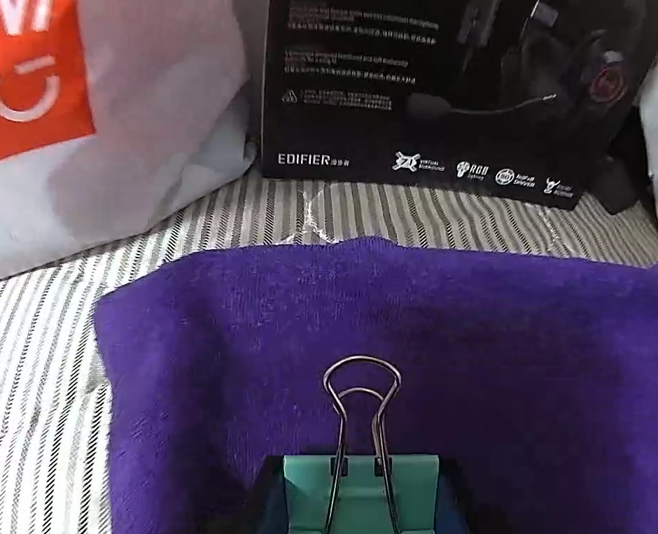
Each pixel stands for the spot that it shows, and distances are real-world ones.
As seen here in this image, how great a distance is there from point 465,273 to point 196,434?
11.0 centimetres

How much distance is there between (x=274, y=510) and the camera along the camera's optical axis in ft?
0.28

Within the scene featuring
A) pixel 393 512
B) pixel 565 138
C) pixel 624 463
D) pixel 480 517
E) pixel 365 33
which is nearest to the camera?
pixel 480 517

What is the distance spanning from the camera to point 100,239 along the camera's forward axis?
0.620 ft

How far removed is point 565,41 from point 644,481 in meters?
0.21

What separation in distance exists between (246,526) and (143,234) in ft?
0.57

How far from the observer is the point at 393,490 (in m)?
0.10

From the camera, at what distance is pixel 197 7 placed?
0.14m

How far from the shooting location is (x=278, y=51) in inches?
7.42

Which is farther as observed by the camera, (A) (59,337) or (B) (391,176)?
(B) (391,176)

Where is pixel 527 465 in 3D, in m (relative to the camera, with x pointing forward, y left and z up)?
(0.131, -0.072, -0.070)

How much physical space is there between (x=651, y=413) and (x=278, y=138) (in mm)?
232

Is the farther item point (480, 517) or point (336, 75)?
point (336, 75)

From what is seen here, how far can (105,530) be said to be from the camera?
11.0 cm

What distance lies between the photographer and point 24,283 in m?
0.18

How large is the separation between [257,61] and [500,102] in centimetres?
12.7

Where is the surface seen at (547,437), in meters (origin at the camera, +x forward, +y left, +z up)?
(0.140, -0.084, -0.063)

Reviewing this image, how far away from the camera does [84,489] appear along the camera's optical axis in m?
0.12

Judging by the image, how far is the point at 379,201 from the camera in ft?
0.79

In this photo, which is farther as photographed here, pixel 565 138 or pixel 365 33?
pixel 565 138

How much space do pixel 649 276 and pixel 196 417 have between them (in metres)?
0.21

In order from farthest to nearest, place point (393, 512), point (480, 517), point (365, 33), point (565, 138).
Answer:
point (565, 138), point (365, 33), point (393, 512), point (480, 517)

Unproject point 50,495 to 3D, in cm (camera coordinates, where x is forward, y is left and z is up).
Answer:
(11.5, 10.4, -7.5)
